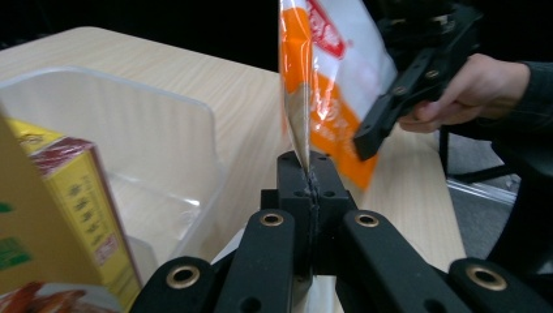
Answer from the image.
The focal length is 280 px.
Could you estimate how far the spot at (208, 137) is from the camera?
0.201 m

ok so the spot at (164, 138) and the spot at (328, 35), which one is further away from the camera in this shot
the spot at (164, 138)

Please tell me the depth of the spot at (299, 18) as seen from the camera.
0.104 m

the camera and the spot at (167, 223) less than 0.09 m apart?
no

What's the camera's distance to the spot at (149, 164)?
0.237 m

